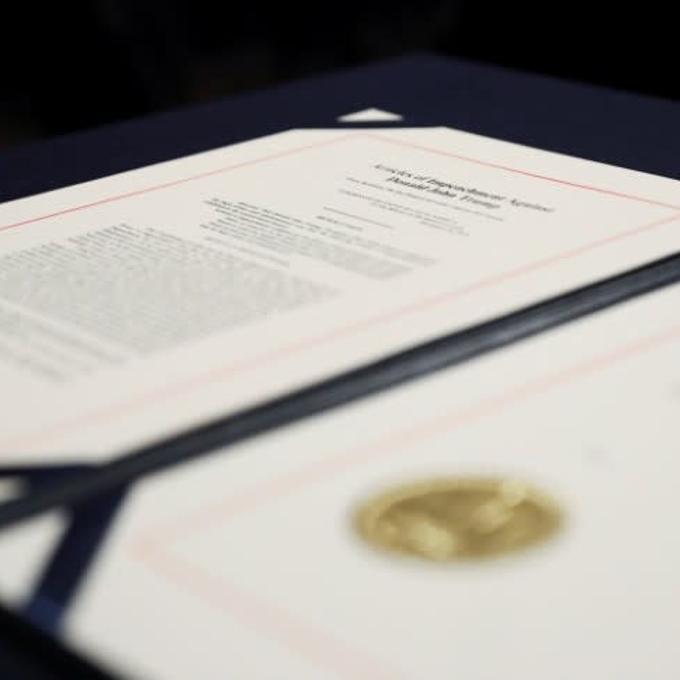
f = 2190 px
Check the length of the embossed gold seal located at (460, 519). Answer in cm. Answer: 5.4 centimetres.
Camera distance of the embossed gold seal located at (460, 519) (cm)? Answer: 57.3 centimetres.
